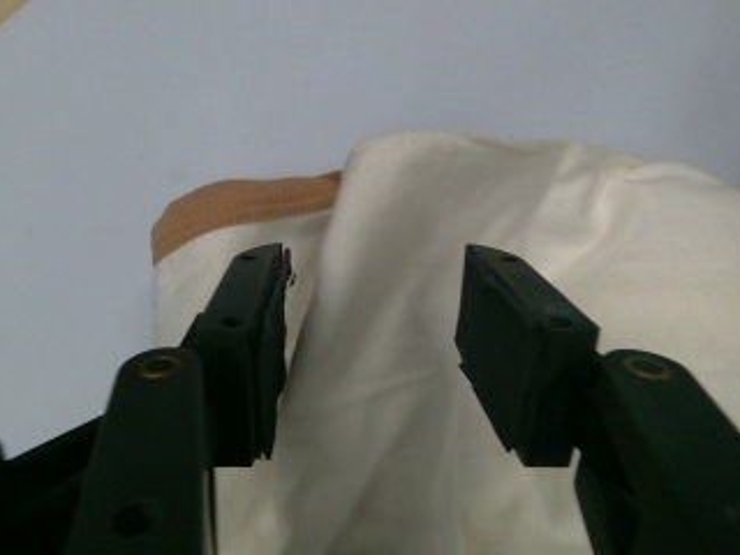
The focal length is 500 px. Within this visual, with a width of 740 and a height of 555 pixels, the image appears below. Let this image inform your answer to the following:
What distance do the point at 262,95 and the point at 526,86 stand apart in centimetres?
10.1

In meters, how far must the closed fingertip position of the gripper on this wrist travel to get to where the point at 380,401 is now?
0.023

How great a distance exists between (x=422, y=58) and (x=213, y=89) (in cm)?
8.5

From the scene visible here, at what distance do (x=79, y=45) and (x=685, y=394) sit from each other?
0.863ft

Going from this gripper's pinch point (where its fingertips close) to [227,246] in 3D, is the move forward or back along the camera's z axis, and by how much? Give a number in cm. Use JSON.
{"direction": "forward", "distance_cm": 3.2}

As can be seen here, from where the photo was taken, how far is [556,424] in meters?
0.078

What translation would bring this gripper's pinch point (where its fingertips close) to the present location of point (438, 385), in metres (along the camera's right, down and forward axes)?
(0.014, 0.019, 0.009)

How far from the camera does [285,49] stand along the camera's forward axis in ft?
0.679

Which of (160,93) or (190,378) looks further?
(160,93)

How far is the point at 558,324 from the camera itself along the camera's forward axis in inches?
3.04

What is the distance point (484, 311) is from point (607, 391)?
0.026 metres

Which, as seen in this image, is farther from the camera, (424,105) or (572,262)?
(424,105)

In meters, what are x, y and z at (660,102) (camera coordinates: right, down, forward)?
(0.100, -0.061, 0.180)

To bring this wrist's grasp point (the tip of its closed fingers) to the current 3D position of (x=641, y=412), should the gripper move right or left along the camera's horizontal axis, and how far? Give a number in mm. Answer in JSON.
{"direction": "right", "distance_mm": 31}

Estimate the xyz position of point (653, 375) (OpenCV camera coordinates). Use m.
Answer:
(0.039, 0.014, 0.071)

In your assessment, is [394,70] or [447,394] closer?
[447,394]

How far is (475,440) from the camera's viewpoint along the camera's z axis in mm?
124

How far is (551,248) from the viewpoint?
12.9cm

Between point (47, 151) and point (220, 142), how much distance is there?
0.253 feet

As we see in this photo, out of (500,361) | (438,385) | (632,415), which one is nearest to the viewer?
(632,415)

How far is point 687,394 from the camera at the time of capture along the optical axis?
6.8cm

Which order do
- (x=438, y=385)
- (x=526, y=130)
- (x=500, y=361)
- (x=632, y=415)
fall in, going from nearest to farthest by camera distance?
1. (x=632, y=415)
2. (x=500, y=361)
3. (x=438, y=385)
4. (x=526, y=130)

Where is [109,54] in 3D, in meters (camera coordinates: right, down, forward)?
(-0.117, -0.100, 0.217)

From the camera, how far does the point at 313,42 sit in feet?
0.678

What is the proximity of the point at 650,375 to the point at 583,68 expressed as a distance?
0.153 m

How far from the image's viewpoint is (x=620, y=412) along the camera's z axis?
6.6 cm

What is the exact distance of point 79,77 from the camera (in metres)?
0.214
